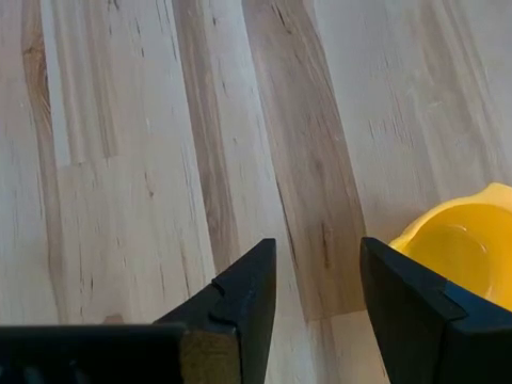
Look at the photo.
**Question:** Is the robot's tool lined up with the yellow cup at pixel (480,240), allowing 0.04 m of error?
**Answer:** no

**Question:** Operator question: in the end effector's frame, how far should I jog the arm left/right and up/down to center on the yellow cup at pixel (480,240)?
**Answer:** right 0.091 m, then down 0.032 m

